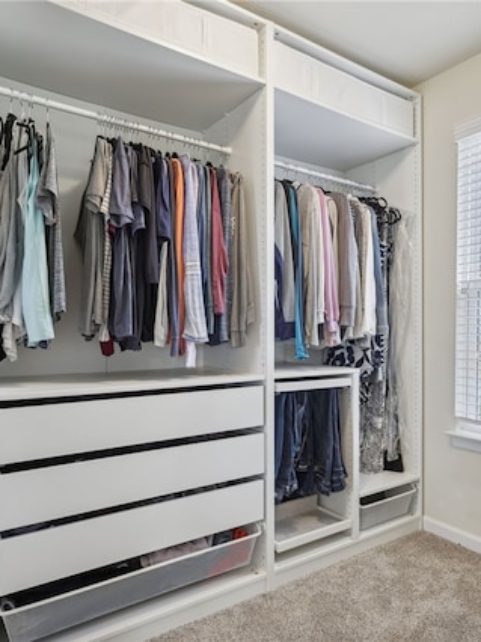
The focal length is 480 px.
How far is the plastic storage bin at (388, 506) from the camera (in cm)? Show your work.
Edges: (359, 515), (417, 495)
Actual size ≈ 31.2 cm
Apparent size = sqrt((417 - 359)^2 + (515 - 495)^2) = 61 px
Depth = focal length * actual size / apparent size = 480 * 31.2 / 61 = 245.5 cm
